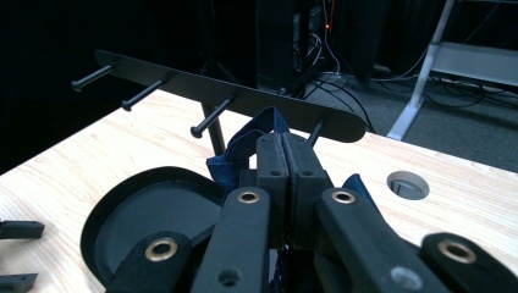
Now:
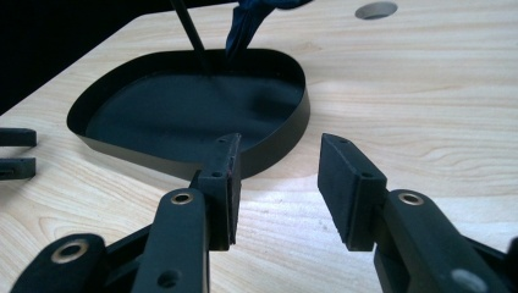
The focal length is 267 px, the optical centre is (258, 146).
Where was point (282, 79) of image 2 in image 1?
hidden
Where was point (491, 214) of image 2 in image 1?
out of view
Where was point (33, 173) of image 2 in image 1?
[30, 288]
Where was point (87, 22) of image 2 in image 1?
[119, 45]
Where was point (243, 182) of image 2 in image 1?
out of view
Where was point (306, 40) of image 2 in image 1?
hidden
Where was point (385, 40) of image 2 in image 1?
[413, 240]
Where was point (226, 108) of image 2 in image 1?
hidden
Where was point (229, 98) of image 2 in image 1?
hidden
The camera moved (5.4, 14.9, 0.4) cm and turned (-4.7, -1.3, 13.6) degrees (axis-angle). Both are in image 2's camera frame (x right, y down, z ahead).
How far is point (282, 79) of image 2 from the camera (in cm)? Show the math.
In image 1: hidden, so can't triangulate
Depth by eye ≈ 27.9 cm
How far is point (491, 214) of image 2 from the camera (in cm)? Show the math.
In image 1: out of view, so can't triangulate
Depth by eye ≈ 14.6 cm
